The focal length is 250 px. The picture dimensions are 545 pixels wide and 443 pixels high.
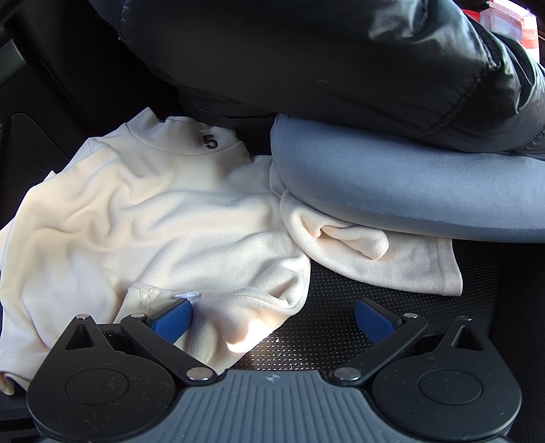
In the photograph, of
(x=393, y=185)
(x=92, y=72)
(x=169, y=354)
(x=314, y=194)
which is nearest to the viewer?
(x=169, y=354)

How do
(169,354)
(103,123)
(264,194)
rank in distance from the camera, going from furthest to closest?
1. (103,123)
2. (264,194)
3. (169,354)

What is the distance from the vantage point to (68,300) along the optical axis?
0.13m

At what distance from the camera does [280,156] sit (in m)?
0.15

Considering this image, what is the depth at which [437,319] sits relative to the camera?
0.13 metres

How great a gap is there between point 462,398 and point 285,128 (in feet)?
0.51

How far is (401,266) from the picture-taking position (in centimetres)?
15.3

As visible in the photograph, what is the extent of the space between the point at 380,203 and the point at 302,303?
6.9 cm

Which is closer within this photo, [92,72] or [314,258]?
[314,258]

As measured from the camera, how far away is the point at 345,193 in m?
0.13

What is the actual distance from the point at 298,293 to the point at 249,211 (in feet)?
0.23

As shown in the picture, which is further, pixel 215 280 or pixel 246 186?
pixel 246 186

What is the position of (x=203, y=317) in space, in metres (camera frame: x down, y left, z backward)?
(0.043, 0.039, -0.130)

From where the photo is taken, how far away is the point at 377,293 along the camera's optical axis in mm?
146

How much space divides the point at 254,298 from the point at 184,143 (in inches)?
5.98

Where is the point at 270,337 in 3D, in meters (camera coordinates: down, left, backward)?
(0.054, 0.003, -0.131)

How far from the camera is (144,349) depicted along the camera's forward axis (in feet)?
0.21

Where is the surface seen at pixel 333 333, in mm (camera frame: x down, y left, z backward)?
(52, -33, -130)

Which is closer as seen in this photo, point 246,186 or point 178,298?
point 178,298

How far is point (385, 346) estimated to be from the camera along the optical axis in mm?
67

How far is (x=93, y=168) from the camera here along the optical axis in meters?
0.15

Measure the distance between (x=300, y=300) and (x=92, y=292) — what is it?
136 millimetres

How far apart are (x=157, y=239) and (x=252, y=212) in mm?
70
